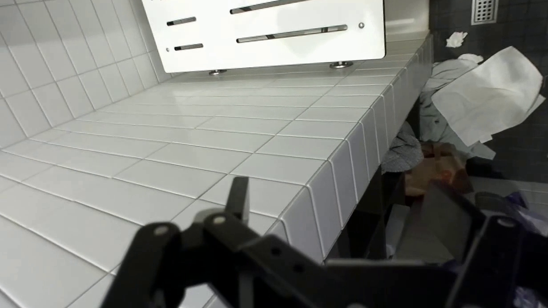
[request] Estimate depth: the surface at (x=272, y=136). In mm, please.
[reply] About 644 millimetres.
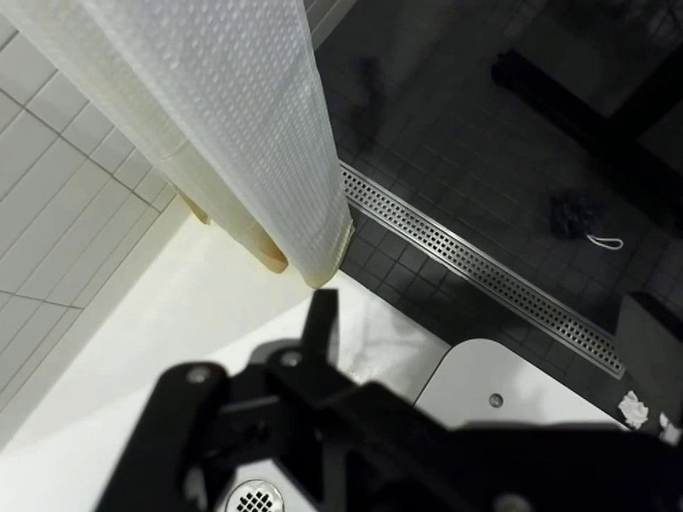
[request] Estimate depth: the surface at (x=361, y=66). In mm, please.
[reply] About 1242 millimetres.
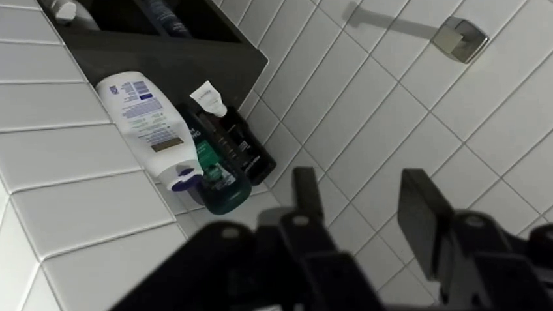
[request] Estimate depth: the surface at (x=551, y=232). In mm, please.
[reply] About 121 millimetres.
